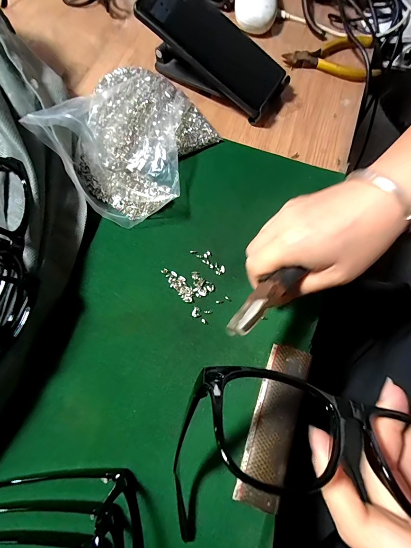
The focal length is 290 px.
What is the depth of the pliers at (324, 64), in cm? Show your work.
Edges: (283, 61), (372, 38)
Real span parallel to the image plane ≈ 12.2 cm
Span in the image = √((372 - 283)² + (61 - 38)²) = 92 px
Distance = focal length × real span / span in the image = 290 × 12.2 / 92 = 38.5 cm
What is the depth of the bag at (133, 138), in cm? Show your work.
Edges: (66, 99), (159, 211)
Real span parallel to the image plane ≈ 15.2 cm
Span in the image = √((159 - 66)² + (211 - 99)²) = 146 px
Distance = focal length × real span / span in the image = 290 × 15.2 / 146 = 30.2 cm
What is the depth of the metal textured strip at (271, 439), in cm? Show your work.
Edges: (293, 348), (253, 507)
Real span parallel to the image plane ≈ 13.1 cm
Span in the image = √((293 - 253)² + (507 - 348)²) = 164 px
Distance = focal length × real span / span in the image = 290 × 13.1 / 164 = 23.2 cm
